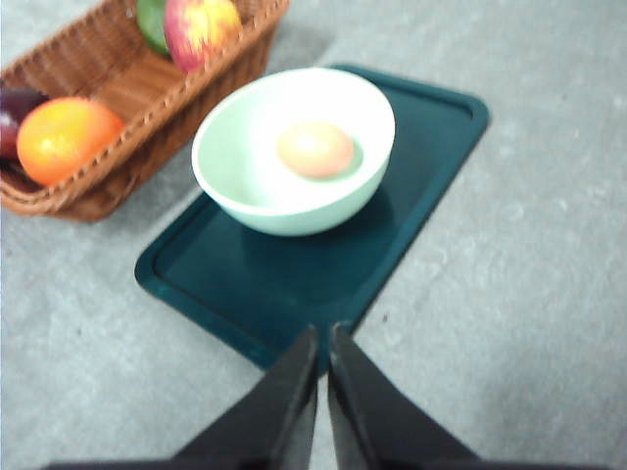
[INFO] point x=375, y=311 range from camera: 0.278m
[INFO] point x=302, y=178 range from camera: 0.336m
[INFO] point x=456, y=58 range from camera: 0.409m
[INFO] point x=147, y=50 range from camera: 0.474m
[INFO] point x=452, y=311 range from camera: 0.270m
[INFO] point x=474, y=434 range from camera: 0.230m
